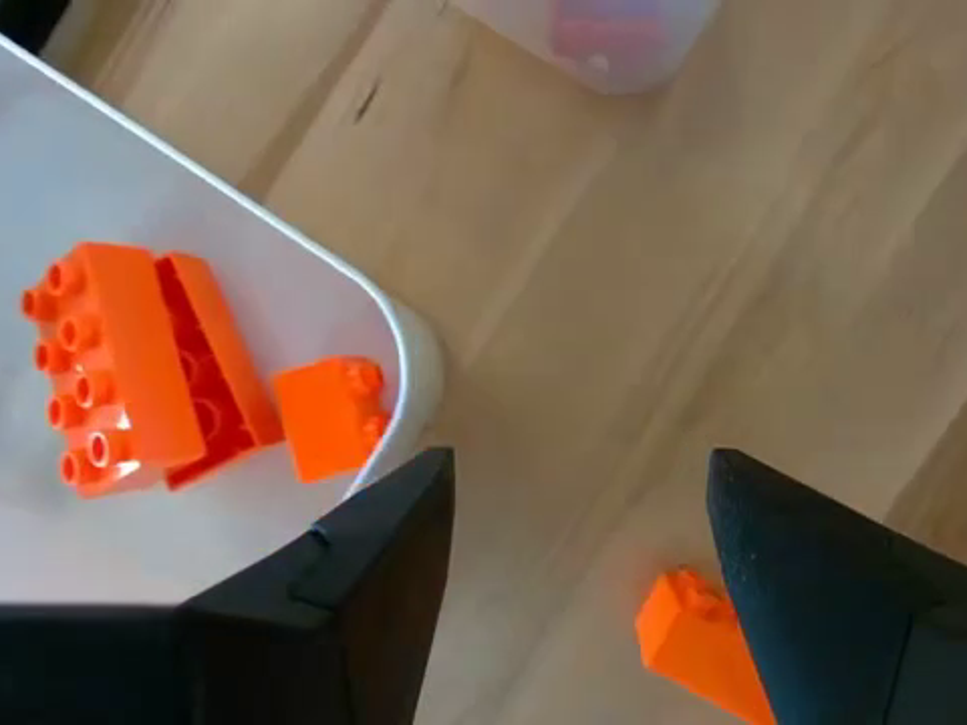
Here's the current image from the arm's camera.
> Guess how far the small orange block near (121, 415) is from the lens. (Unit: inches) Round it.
6 inches
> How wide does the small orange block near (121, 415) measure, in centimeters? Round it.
3 centimeters
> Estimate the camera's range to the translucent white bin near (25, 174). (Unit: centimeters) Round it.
22 centimeters
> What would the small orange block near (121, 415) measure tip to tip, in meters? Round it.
0.07 meters
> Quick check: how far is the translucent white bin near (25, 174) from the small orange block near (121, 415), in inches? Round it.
4 inches
